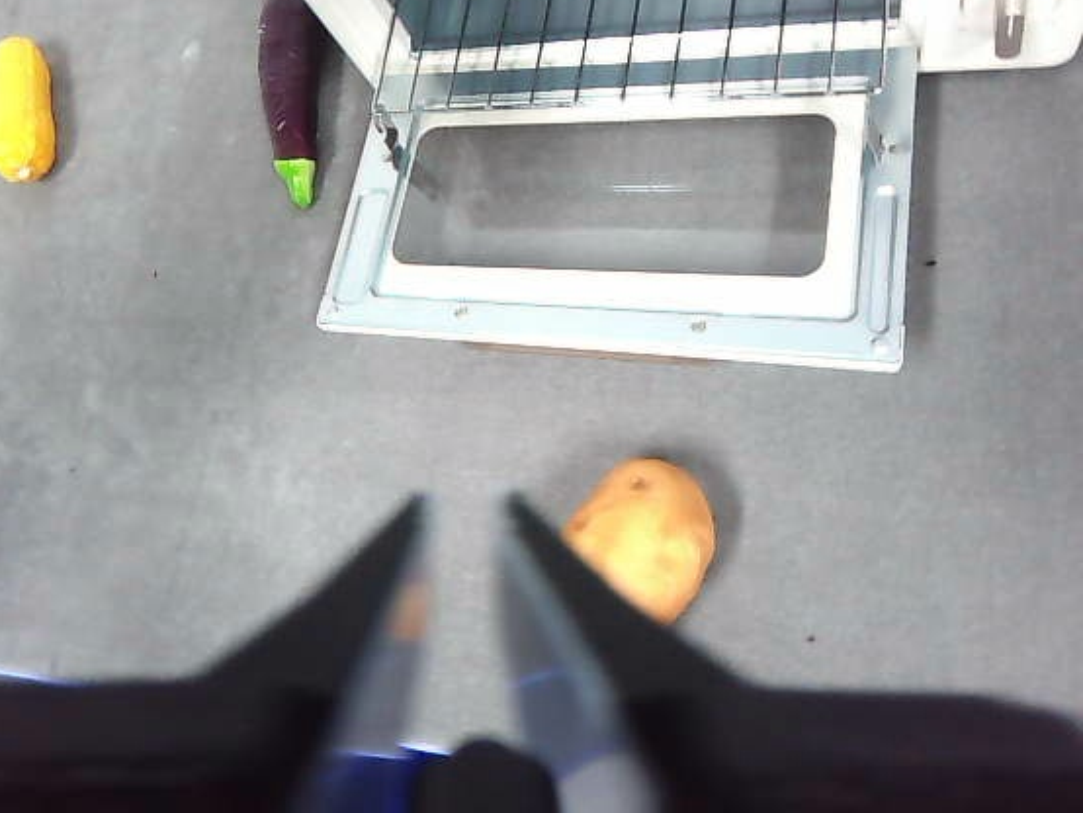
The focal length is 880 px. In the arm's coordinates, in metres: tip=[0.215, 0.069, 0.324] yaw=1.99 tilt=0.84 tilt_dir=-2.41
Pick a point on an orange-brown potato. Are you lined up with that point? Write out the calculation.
Orange-brown potato: pixel (642, 530)
Spot straight below the gripper: (686, 658)
Offset right in the image ≈ -0.008 m
Offset up in the image ≈ 0.048 m
Image right, in the arm's axes = (cos(yaw), sin(yaw)) = (cos(1.99), sin(1.99)) = (-0.407, 0.913)
Image up, in the arm's axes = (-sin(yaw), cos(yaw)) = (-0.913, -0.407)
Move = offset right · image right + offset up · image up = -0.008 · (-0.407, 0.913) + 0.048 · (-0.913, -0.407) = (-0.041, -0.027) m
Goal = tip + move = (0.215, 0.069) + (-0.041, -0.027) = (0.174, 0.042) m
Distance to move = √((-0.041)² + (-0.027)²) = 0.049 m
Lined up (within 0.02 m)? 0.049 ≥ 0.02, so no
